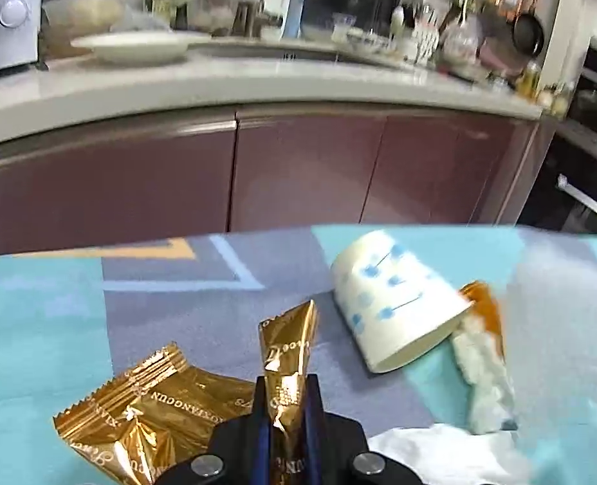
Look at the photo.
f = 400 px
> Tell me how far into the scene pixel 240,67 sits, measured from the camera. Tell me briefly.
Somewhere near 54.3cm.
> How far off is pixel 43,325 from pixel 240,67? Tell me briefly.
Around 46.4cm, point to point.
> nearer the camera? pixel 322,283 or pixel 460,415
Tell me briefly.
Pixel 460,415, it seems.
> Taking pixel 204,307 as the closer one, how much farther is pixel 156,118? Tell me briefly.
Depth difference is 21.2cm.
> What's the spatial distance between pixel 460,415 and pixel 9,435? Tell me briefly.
That's roughly 25.2cm.
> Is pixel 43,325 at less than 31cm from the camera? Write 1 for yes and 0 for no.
1
